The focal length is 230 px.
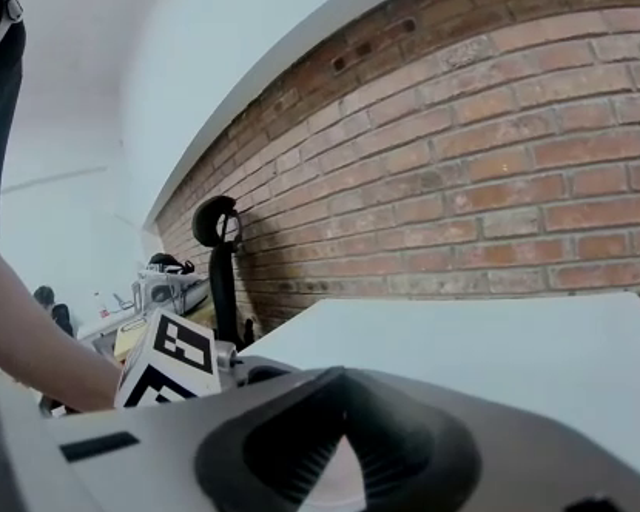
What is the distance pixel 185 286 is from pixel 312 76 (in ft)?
3.199

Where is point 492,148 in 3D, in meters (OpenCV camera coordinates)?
(0.303, -0.197, 0.328)

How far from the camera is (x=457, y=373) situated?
0.266m

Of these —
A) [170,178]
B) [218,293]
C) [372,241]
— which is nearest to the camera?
[372,241]

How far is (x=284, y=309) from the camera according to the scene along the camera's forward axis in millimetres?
897

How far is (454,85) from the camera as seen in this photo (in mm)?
335

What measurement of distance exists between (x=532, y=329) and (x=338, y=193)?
1.666 feet

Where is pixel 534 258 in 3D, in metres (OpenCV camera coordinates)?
(0.391, 0.004, 0.323)

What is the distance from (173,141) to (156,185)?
0.425 meters

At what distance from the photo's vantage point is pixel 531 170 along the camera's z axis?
11.49 inches

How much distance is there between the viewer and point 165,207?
160.8 centimetres

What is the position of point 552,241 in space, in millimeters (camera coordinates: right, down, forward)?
(410, -27, 294)

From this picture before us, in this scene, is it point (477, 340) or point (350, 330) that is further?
point (350, 330)

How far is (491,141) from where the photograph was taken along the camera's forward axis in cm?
32.4

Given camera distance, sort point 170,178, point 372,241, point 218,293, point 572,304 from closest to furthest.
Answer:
point 572,304 → point 372,241 → point 218,293 → point 170,178

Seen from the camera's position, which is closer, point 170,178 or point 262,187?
point 262,187

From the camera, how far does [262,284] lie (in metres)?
0.947

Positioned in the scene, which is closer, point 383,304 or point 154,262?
point 383,304

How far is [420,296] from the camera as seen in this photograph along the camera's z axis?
509 millimetres

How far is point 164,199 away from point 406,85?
1.490 meters

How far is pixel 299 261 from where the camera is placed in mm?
756

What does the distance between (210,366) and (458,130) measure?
20.00 inches

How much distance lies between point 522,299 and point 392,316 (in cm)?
27.3
